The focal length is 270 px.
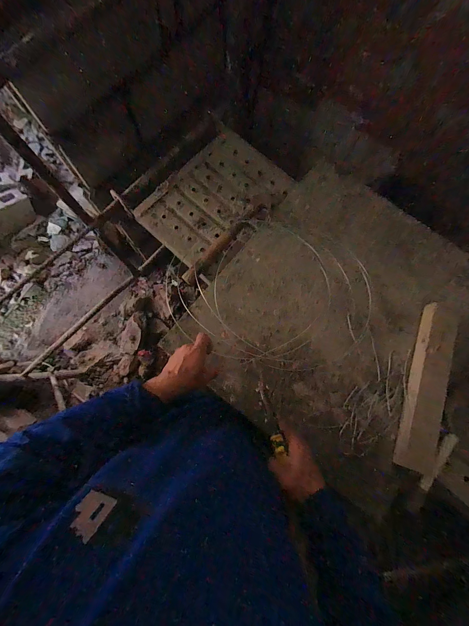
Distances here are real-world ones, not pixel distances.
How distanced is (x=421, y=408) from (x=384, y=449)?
0.126 m

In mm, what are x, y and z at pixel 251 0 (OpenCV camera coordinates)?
(42, -754, 649)

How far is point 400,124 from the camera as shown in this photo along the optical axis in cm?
71.6

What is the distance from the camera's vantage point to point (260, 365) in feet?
2.088

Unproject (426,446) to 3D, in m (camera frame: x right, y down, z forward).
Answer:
(0.414, 0.287, 0.578)

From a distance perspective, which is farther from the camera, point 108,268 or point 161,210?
point 108,268

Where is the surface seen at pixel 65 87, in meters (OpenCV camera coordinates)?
(-0.402, -0.534, 0.637)

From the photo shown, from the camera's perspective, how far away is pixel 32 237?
1593 mm

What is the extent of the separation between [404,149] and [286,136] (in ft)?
1.073

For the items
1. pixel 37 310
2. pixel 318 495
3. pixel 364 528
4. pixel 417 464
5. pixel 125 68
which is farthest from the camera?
pixel 37 310

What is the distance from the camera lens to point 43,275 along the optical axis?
1567mm

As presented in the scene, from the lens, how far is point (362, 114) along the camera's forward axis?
0.725m

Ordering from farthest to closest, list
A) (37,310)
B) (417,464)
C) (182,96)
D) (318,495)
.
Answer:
(37,310) > (182,96) > (417,464) > (318,495)

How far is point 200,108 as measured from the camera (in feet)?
2.599

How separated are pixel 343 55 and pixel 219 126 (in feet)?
1.178

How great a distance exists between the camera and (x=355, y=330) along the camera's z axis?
26.06 inches

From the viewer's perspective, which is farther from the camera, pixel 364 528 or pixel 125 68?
pixel 125 68

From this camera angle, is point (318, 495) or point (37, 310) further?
point (37, 310)

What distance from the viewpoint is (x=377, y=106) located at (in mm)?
706

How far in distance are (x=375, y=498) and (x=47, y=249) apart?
1.923m

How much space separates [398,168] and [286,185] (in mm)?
317

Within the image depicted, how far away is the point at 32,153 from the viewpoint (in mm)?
1604

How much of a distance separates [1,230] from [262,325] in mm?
1702
